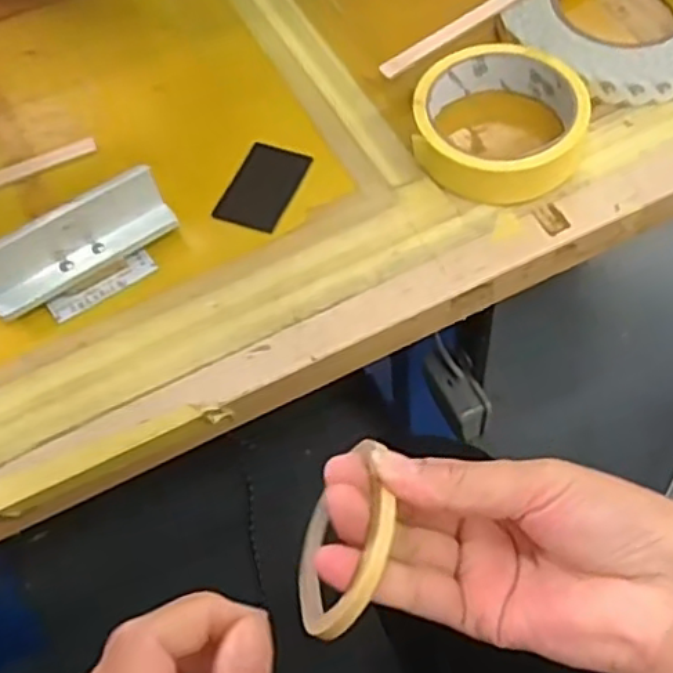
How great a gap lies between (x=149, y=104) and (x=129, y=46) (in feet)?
0.161

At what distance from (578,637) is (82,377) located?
256 millimetres

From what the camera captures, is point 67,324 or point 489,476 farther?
point 67,324

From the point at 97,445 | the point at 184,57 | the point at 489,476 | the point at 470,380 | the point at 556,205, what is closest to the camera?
the point at 489,476

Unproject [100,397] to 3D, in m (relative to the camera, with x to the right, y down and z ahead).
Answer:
(-0.111, 0.030, 0.390)

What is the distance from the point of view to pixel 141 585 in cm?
118.4

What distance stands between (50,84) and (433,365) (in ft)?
1.229

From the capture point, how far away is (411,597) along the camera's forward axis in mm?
292

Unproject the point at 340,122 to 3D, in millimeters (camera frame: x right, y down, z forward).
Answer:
(4, -119, 463)

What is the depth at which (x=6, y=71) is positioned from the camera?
1.653 feet

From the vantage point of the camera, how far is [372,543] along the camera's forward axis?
28.9cm

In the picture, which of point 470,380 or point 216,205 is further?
point 470,380

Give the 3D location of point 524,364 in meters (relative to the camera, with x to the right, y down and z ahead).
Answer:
(0.328, 0.048, 1.362)

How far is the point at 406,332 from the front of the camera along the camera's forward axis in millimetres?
403

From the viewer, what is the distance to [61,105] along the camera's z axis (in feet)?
1.591

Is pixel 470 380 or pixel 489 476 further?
pixel 470 380

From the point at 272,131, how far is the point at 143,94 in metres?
0.079

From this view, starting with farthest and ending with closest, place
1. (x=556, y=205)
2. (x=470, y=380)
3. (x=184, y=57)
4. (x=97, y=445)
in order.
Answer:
(x=470, y=380)
(x=184, y=57)
(x=556, y=205)
(x=97, y=445)

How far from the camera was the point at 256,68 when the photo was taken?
484mm

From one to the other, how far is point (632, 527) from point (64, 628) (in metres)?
1.071

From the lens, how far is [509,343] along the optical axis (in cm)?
136.7

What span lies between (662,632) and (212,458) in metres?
0.982

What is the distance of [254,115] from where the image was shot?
46.7 centimetres
